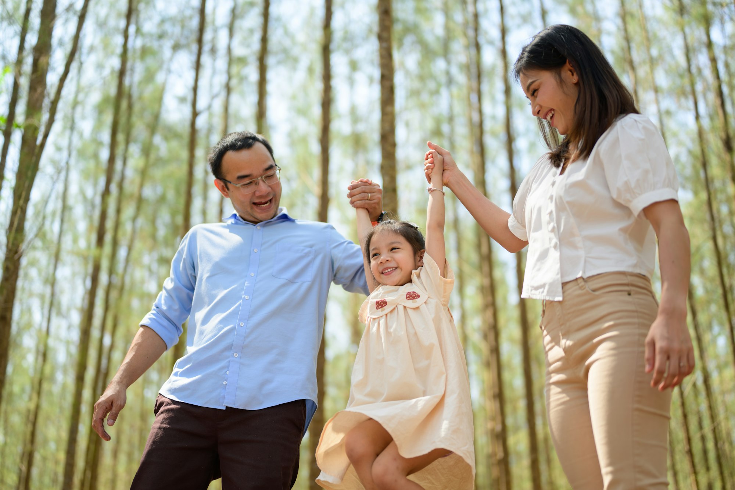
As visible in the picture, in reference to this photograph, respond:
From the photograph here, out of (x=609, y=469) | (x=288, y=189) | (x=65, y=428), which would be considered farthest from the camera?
(x=65, y=428)

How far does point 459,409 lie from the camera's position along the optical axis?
1750 millimetres

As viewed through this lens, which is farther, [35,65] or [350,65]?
[350,65]

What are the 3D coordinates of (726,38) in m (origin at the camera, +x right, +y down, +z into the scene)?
(4.02, -2.32, 6.60)

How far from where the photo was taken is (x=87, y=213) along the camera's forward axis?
1111 centimetres

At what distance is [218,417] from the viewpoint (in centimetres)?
195

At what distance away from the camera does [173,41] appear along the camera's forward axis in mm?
9008

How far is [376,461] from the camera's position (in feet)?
5.62

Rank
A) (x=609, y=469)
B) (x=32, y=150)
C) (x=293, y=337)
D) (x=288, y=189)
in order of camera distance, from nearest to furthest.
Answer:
(x=609, y=469) < (x=293, y=337) < (x=32, y=150) < (x=288, y=189)

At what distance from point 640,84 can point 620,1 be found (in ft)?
3.70

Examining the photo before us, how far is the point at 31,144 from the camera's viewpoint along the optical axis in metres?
4.39

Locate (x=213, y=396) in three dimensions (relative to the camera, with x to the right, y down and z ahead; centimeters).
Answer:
(-52, 50, 197)

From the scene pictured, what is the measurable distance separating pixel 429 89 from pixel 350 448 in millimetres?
10358

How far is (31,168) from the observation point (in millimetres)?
4281

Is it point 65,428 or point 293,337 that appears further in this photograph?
point 65,428

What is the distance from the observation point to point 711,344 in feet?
32.9

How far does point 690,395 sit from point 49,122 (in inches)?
370

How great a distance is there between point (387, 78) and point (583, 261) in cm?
308

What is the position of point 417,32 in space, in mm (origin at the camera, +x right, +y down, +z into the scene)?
(913, -3895, 10797)

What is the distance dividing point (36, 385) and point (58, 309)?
1.70 m

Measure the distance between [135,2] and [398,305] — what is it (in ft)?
27.6

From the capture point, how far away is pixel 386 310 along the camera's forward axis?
77.8 inches
